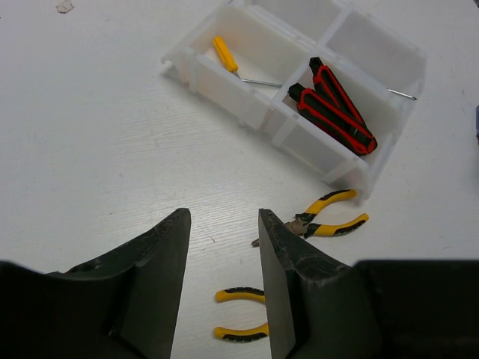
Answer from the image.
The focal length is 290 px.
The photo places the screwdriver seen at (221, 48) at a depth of 46 cm.
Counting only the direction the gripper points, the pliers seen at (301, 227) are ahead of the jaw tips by 12 cm.
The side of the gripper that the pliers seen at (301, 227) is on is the right.
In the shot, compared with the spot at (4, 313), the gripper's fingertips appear higher.
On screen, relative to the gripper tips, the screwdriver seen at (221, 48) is higher.
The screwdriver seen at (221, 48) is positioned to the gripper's left.
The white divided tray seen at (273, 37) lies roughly 35 cm from the fingertips.
